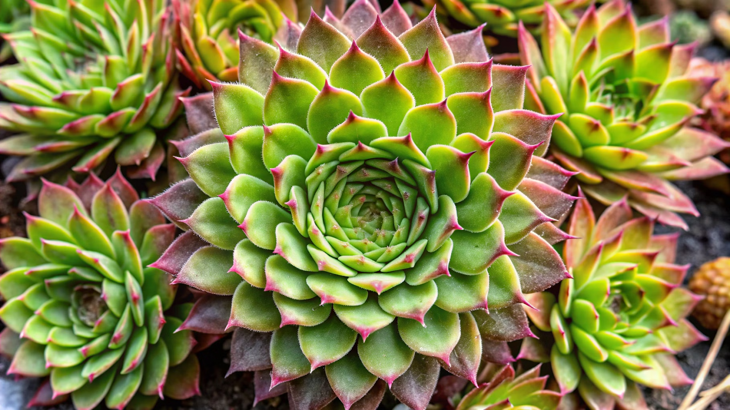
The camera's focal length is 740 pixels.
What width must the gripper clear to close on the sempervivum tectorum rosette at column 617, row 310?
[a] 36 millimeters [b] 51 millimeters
b
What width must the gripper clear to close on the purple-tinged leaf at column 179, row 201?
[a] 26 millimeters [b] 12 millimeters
b
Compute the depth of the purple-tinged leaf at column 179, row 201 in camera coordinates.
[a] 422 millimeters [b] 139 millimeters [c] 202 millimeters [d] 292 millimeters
c
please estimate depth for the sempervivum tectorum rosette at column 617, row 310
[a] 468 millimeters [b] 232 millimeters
b
